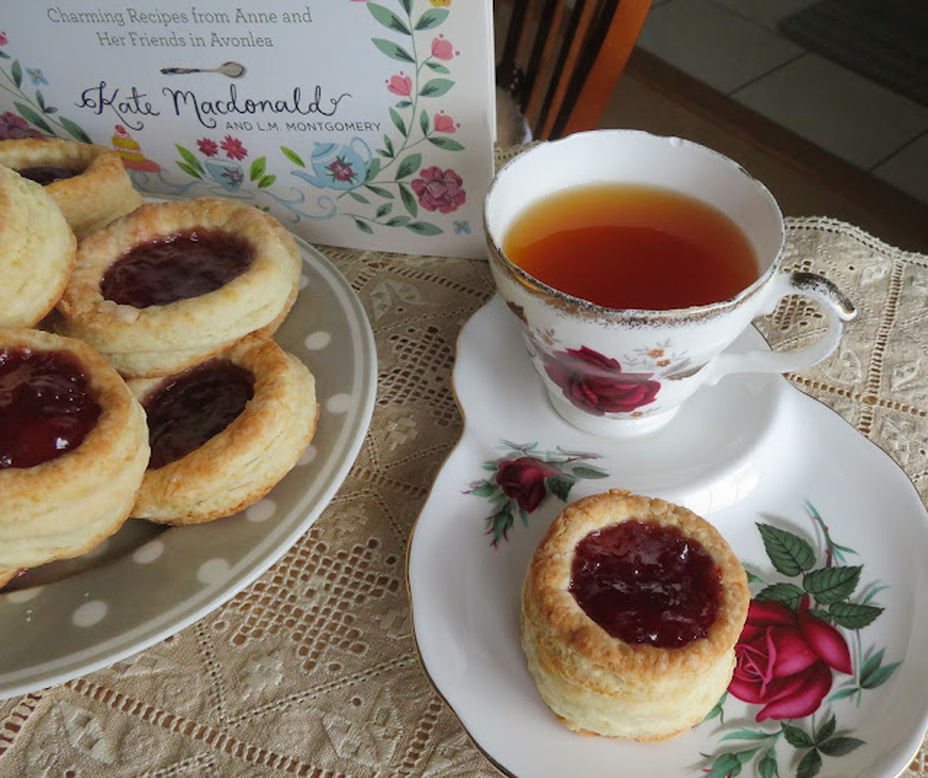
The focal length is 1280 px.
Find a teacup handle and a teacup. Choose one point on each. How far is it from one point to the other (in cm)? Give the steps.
Teacup handle: pixel (801, 354), depth ≈ 38.3 cm
Teacup: pixel (647, 343), depth ≈ 35.4 cm
Difference across the image ≈ 5.0 cm
Depth difference = 38.3 − 35.4 = 2.9 cm
Total distance = √(difference across the image² + depth difference²) = √(5.0² + 2.9²) = 5.8 cm
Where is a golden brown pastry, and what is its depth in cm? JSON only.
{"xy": [632, 616], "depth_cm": 32.8}
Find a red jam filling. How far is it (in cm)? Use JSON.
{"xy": [647, 584], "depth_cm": 33.5}
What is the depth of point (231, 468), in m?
0.361
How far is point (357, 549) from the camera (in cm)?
38.7
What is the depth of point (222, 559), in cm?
36.1
